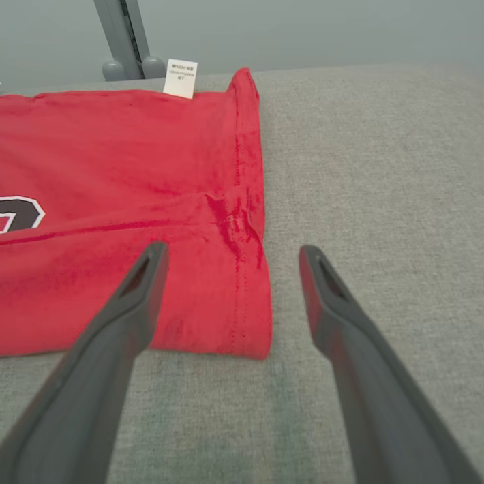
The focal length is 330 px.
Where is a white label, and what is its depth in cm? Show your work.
Pixel: (179, 69)
Endpoints: (177, 95), (183, 61)
Span in the image = sqrt((183 - 177)^2 + (95 - 61)^2) = 35 px
Real span: about 3.0 cm
Distance = focal length * real span / span in the image = 330 * 3.0 / 35 = 28.3 cm
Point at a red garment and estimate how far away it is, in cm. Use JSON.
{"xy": [85, 174], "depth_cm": 22.8}
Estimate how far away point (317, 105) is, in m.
0.276
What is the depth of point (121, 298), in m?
0.084
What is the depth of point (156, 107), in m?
0.273
